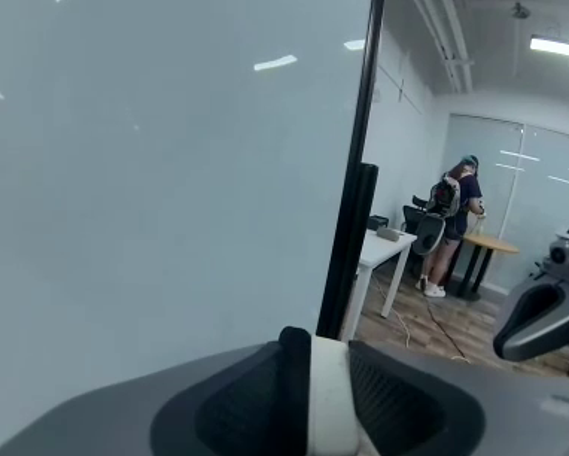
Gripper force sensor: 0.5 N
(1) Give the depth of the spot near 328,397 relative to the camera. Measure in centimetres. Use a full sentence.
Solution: The camera's distance to the spot near 328,397 comes out to 8.6 cm.
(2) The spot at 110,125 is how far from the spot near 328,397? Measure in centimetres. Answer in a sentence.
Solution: The vector from the spot near 328,397 to the spot at 110,125 has a length of 14.5 cm.
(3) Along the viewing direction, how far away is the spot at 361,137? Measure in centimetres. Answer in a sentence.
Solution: The camera is separated from the spot at 361,137 by 19.0 cm.
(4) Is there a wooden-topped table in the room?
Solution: Yes, there is one.
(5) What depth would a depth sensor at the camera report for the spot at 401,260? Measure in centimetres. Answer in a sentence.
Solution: The image puts the spot at 401,260 at a depth of 166.2 cm.
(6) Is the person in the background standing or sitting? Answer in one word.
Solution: Standing
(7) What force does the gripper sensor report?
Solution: It reports 0.5 N.
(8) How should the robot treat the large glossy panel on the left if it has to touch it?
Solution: Touch it gently to avoid scratching it.
